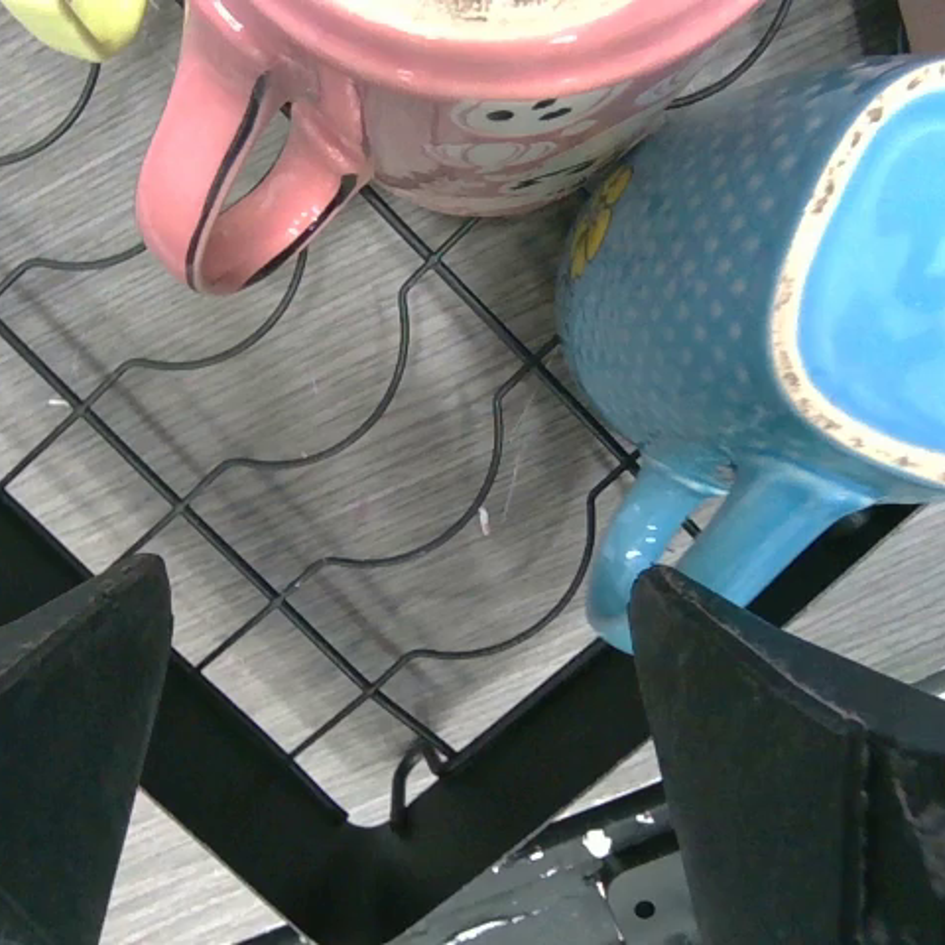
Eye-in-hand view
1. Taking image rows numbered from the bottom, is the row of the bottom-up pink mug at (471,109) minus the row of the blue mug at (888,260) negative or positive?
positive
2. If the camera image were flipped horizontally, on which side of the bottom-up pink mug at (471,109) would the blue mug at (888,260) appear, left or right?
left
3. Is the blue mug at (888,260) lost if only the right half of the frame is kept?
no
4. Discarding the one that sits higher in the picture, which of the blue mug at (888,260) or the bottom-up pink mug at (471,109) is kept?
the blue mug
